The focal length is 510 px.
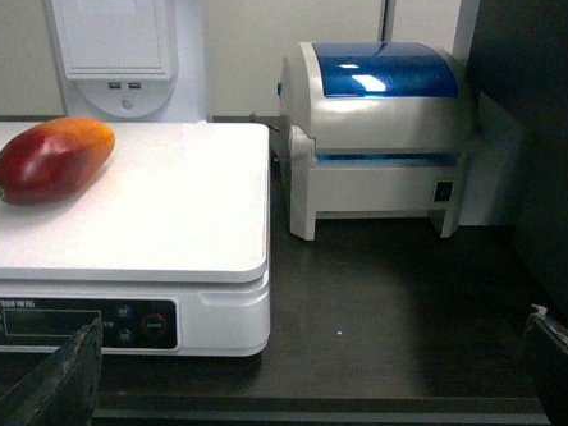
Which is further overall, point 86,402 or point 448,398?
point 448,398

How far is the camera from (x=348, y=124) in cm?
47.6

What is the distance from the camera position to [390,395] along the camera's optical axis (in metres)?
0.362

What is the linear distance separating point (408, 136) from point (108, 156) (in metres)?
0.273

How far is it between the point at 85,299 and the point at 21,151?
0.128 m

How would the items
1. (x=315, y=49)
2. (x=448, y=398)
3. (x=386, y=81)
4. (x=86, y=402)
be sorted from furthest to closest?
1. (x=315, y=49)
2. (x=386, y=81)
3. (x=448, y=398)
4. (x=86, y=402)

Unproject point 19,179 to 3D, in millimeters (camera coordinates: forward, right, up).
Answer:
(368, -194, 24)

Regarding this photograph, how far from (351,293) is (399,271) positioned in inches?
2.36

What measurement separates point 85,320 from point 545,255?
0.388 metres

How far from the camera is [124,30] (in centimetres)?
56.3

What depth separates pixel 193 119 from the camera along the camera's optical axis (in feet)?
2.183

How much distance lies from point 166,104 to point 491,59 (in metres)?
0.379

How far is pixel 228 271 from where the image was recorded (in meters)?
0.338

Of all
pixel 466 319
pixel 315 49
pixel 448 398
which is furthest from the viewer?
pixel 315 49

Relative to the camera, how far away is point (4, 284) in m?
0.335

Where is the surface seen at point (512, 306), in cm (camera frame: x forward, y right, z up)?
(45.1, 19.5, -8.1)

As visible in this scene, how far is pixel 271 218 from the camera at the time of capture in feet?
1.870

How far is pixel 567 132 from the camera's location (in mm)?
326

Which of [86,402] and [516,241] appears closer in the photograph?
[86,402]

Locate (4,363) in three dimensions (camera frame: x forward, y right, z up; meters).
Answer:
(0.363, -0.204, -0.110)

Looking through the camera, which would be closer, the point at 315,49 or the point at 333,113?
the point at 333,113

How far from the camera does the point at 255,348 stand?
1.201 feet

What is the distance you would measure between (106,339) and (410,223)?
0.350 m
